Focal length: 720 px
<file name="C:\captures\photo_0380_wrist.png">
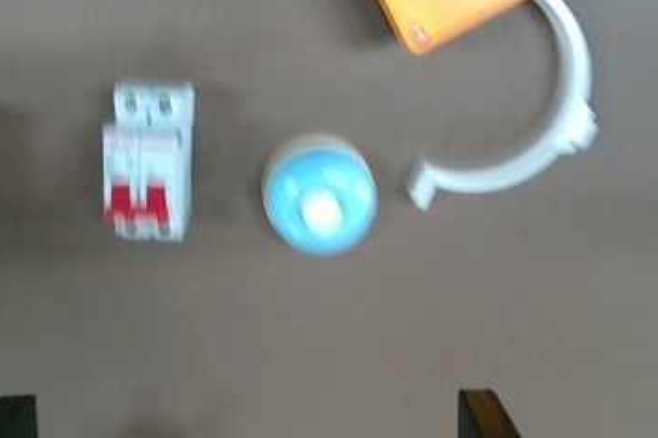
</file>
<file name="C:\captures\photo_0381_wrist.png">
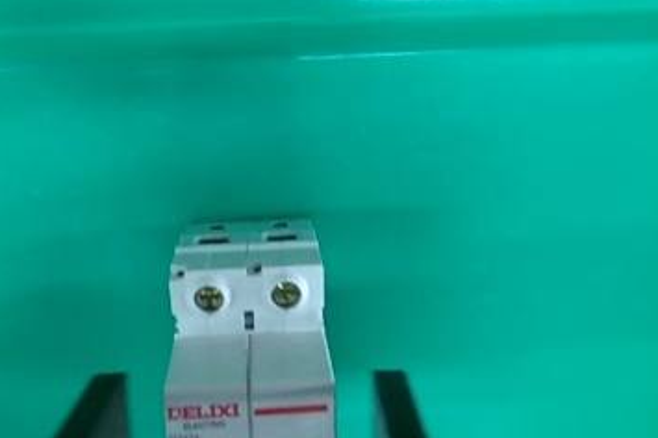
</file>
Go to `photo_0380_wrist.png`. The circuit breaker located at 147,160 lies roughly twenty centimetres from the fingertips.
